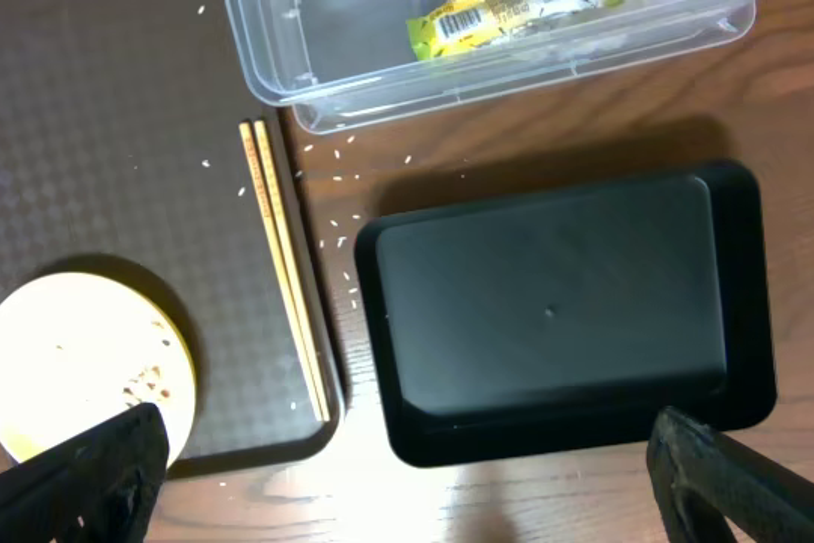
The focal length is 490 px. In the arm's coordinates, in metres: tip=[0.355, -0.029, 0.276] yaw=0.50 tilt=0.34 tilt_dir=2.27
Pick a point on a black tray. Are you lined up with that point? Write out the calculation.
Black tray: at (567, 315)
Spot straight below the gripper: (428, 280)
Error right in the image ~ 0.105 m
Error up in the image ~ -0.027 m
Image right, in the arm's axes = (cos(yaw), sin(yaw)) = (cos(0.50), sin(0.50)) = (0.878, 0.479)
Image up, in the arm's axes = (-sin(yaw), cos(yaw)) = (-0.479, 0.878)
Move = error right * image right + error up * image up = 0.105 * (0.878, 0.479) + (-0.027) * (-0.479, 0.878) = (0.105, 0.027) m
Target = tip + move = (0.355, -0.029) + (0.105, 0.027) = (0.460, -0.002) m
Distance to move = sqrt(0.105**2 + 0.027**2) = 0.108 m
Lined up (within 0.02 m)? 0.108 >= 0.02, so no
